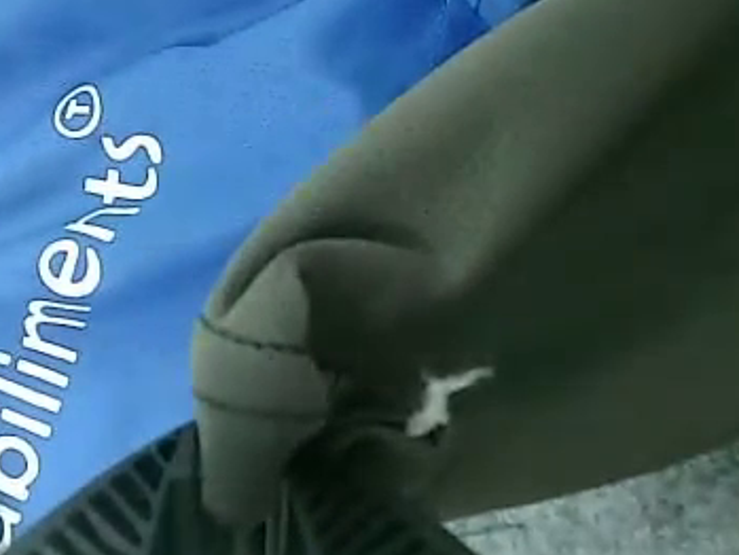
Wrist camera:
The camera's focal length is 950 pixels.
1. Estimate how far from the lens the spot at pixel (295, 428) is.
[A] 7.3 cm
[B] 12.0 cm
B
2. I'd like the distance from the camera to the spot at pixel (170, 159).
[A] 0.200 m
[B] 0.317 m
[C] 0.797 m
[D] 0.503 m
A
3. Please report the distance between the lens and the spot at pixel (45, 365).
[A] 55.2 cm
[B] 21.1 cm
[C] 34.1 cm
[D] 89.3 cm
B
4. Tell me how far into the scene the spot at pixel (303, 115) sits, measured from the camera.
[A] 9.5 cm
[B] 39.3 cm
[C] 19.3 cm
C
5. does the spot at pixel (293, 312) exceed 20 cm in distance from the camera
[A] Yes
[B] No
B
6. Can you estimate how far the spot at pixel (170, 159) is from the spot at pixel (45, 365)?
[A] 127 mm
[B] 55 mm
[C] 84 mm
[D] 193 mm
B
